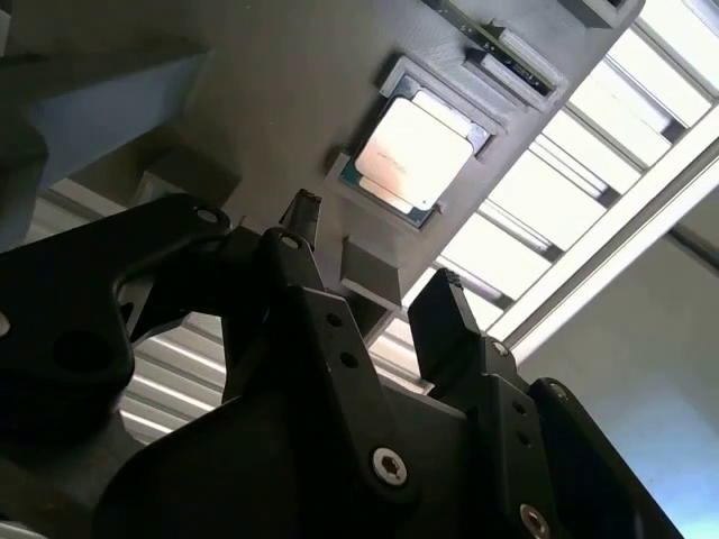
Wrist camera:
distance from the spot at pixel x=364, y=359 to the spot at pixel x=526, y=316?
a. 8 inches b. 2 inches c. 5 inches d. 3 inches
a

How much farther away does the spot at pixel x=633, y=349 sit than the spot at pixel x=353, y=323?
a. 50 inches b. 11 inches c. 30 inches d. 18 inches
a

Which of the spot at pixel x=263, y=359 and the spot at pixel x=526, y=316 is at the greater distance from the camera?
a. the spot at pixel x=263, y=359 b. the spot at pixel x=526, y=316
b

